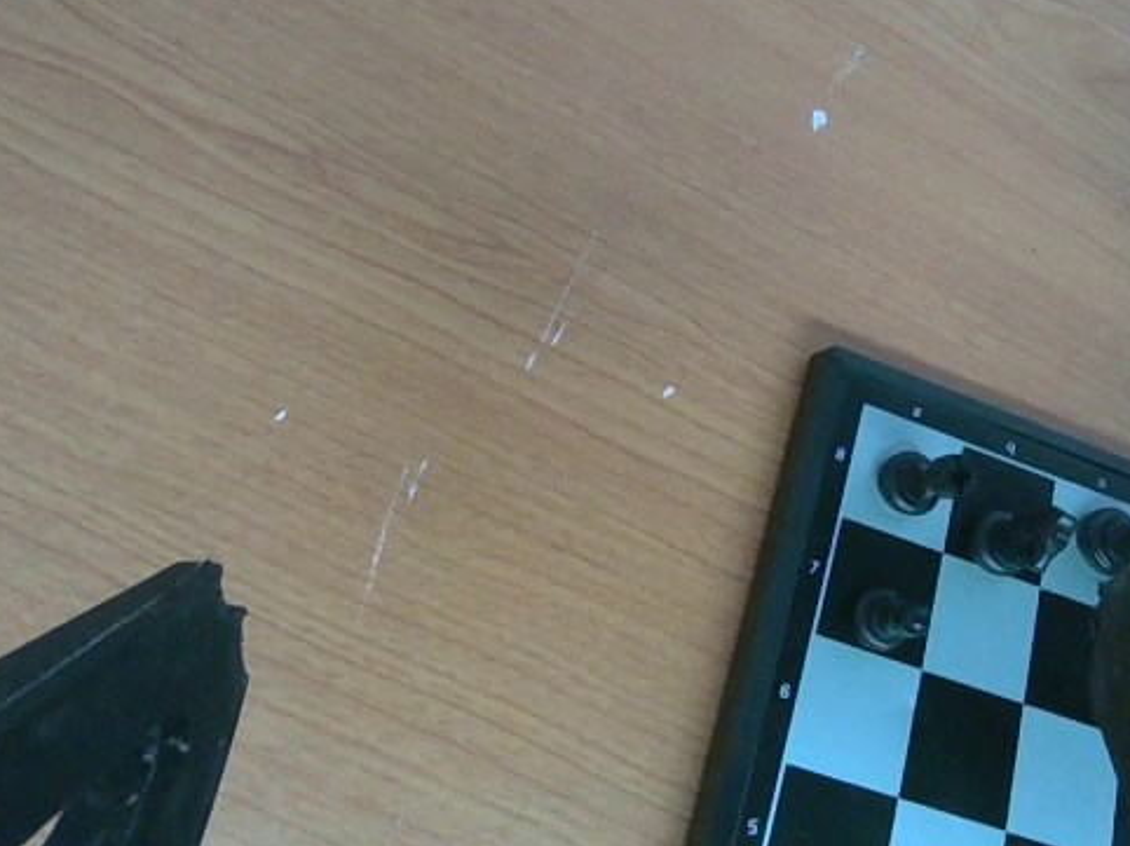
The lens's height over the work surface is 9.9 inches.
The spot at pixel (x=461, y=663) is 0.0 inches above the work surface.
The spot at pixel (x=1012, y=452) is 0.7 inches above the work surface.
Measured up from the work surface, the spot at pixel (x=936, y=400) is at 0.6 inches.
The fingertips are 6.1 inches off the work surface.
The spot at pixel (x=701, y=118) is 0.0 inches above the work surface.
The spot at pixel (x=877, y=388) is 0.7 inches above the work surface.
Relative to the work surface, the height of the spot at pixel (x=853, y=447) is 0.6 inches.
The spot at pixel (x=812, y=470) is 0.6 inches above the work surface.
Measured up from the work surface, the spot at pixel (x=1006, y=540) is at 1.1 inches.
